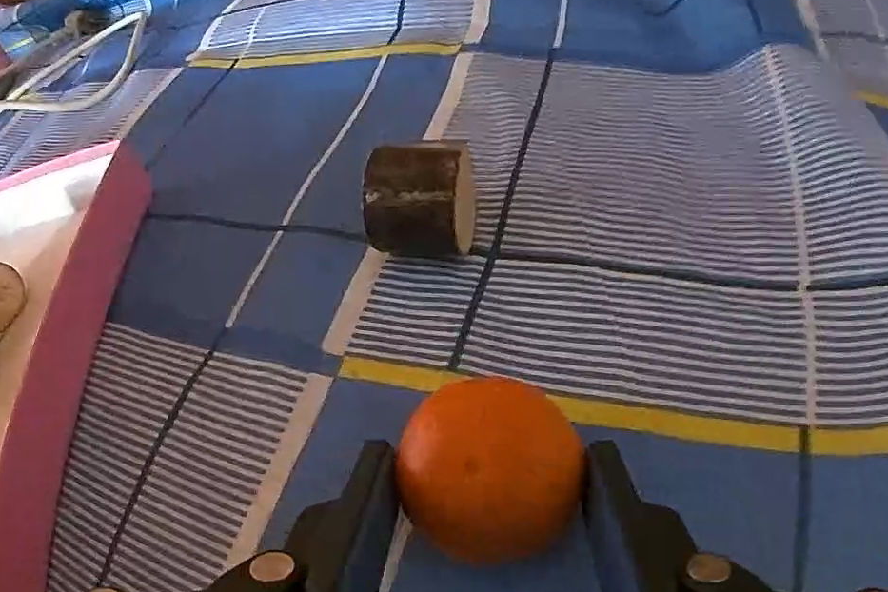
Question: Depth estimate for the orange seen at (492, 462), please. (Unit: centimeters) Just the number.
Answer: 10

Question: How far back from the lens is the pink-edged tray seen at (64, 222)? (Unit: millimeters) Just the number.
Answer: 217

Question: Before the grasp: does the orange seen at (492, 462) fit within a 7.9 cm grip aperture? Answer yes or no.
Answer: Yes.

